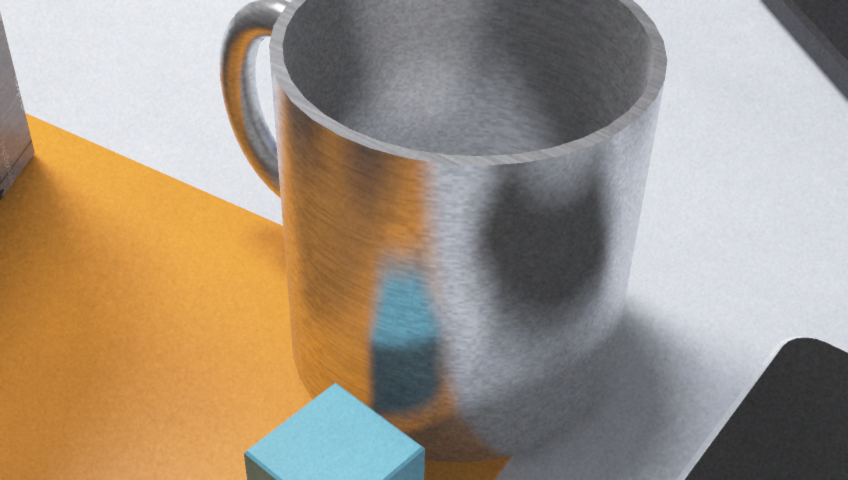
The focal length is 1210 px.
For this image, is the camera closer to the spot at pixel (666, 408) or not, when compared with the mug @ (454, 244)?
nope
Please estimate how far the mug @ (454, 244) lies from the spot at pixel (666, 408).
9.8 cm
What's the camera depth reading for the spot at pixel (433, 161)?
24.1 cm
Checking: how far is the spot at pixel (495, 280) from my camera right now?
26.2 cm
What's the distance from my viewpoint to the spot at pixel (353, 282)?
27.3 cm
